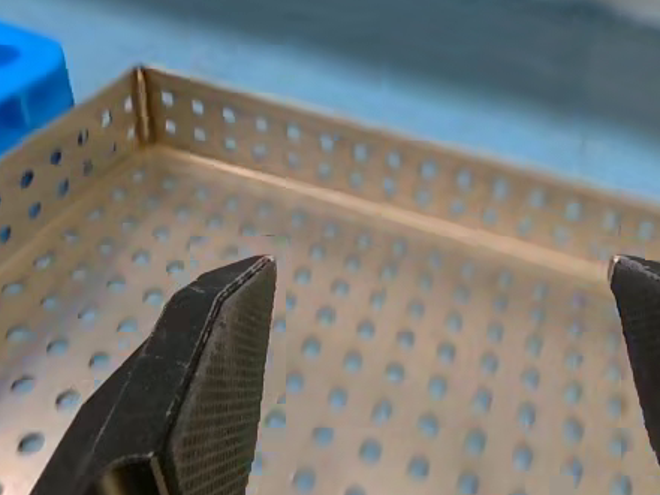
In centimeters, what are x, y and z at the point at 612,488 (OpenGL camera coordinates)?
(8.4, -7.2, -17.1)

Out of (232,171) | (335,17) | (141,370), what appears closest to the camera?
(141,370)

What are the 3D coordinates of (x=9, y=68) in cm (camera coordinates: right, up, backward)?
(-11.4, 6.4, -21.2)

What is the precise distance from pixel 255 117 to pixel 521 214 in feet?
0.40

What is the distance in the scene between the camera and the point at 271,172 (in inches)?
10.52

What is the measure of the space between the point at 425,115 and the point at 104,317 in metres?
0.19

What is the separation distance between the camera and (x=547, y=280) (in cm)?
23.3

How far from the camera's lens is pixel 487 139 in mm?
298

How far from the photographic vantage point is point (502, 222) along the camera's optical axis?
0.802ft

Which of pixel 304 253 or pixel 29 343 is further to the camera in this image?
pixel 304 253

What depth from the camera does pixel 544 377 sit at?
0.653 ft

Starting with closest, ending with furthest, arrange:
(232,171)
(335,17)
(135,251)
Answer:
(135,251) < (232,171) < (335,17)

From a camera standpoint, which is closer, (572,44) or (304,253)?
(304,253)

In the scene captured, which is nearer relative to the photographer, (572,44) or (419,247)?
(419,247)

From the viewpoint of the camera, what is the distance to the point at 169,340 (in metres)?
0.07

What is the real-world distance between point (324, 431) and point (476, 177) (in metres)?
0.12

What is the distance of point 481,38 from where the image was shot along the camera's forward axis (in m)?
0.39

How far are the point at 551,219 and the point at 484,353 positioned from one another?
0.229 feet

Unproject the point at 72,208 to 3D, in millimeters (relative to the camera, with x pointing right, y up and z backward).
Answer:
(-104, 16, -244)

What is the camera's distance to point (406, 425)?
183 millimetres

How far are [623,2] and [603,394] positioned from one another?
39.3 centimetres

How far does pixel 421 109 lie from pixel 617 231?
12.8 cm

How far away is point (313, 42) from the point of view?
367 millimetres
